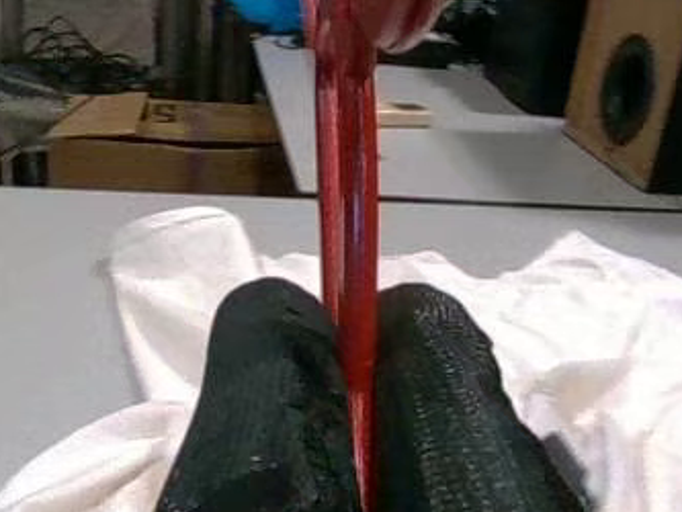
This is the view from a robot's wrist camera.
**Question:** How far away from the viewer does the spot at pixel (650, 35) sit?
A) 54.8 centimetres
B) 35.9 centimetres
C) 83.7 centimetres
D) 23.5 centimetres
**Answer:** C

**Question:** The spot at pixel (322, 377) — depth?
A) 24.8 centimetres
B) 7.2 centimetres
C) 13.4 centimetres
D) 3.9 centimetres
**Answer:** B

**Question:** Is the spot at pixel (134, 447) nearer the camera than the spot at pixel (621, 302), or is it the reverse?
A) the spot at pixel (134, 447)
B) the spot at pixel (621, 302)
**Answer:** A

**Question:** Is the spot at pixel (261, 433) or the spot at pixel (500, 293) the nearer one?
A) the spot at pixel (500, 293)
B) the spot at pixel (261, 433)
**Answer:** B

